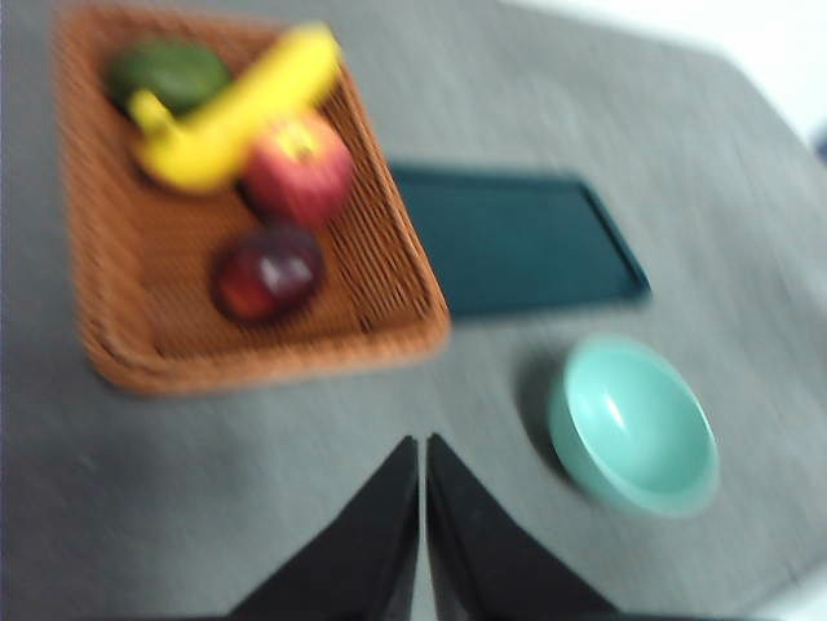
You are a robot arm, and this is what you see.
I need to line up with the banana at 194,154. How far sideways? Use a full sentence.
The horizontal offset in the image from the tool tip to the banana at 194,154 is 138mm left.
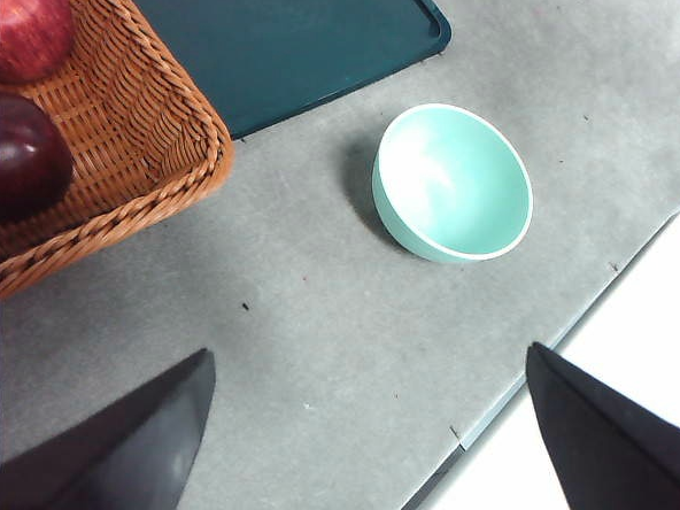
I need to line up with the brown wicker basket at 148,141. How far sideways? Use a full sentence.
The horizontal offset in the image from the tool tip to the brown wicker basket at 148,141 is 140mm left.
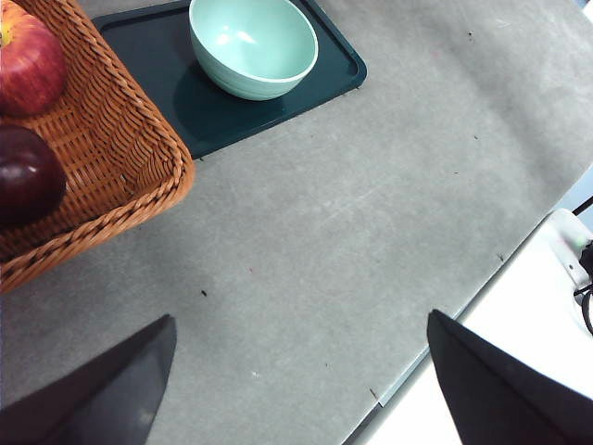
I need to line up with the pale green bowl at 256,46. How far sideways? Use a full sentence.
The horizontal offset in the image from the tool tip to the pale green bowl at 256,46 is 51mm left.
